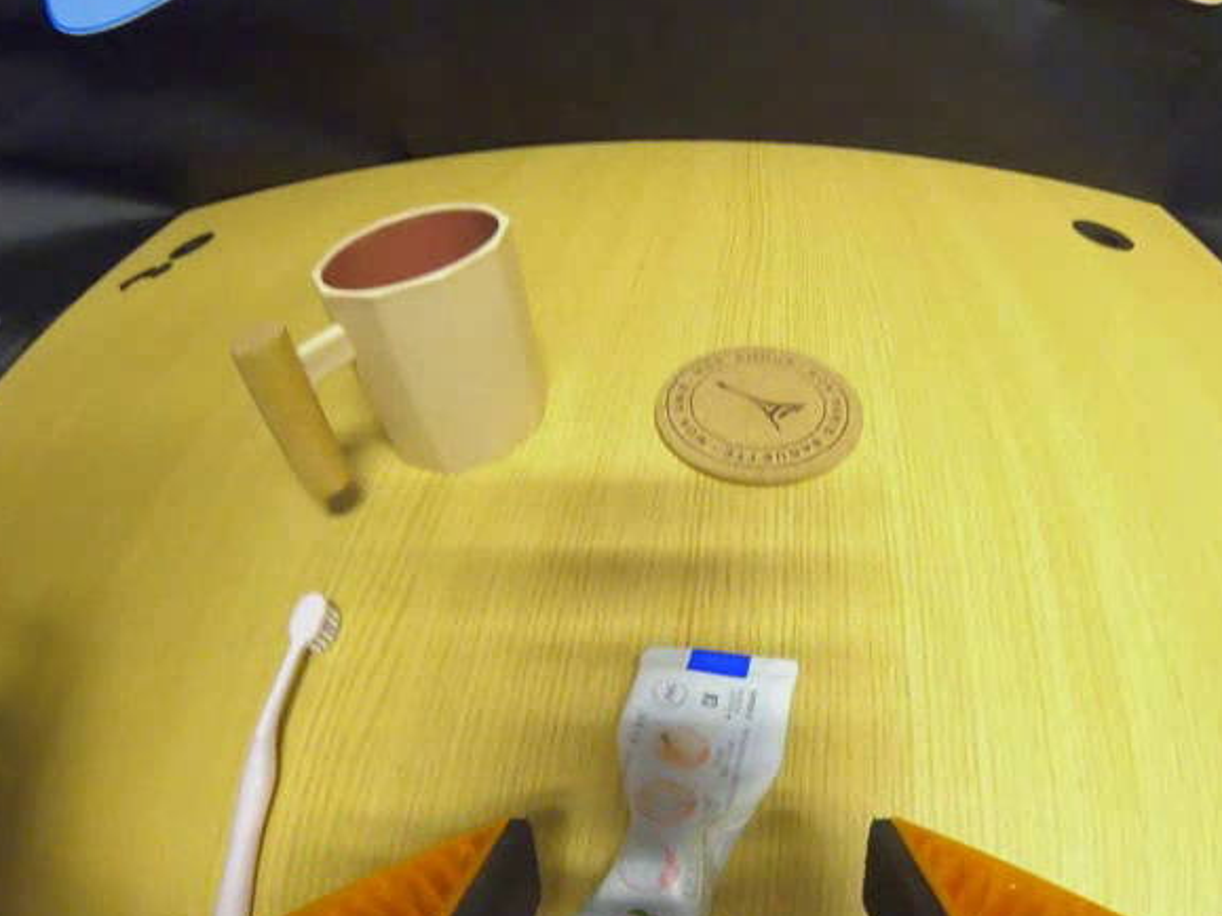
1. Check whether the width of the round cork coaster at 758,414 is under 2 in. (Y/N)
N.
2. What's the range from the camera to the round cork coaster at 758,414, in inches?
11 in.
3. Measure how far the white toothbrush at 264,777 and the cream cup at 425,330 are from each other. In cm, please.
18 cm.
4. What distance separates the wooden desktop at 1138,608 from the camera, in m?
0.22 m.
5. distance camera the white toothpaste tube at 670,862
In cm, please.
15 cm.
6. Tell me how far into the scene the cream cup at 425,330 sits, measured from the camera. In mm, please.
214 mm.
